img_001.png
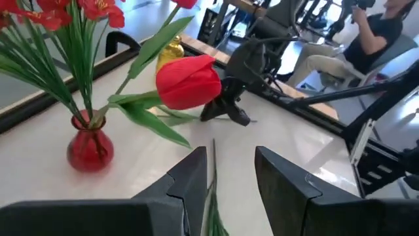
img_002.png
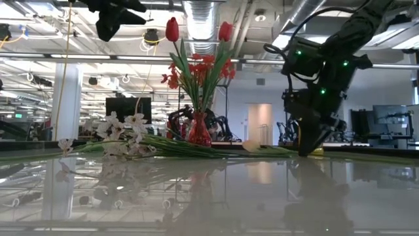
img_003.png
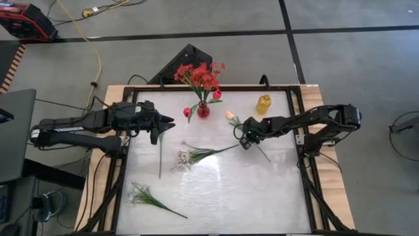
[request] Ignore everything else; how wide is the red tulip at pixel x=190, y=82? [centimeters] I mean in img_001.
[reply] 4.2
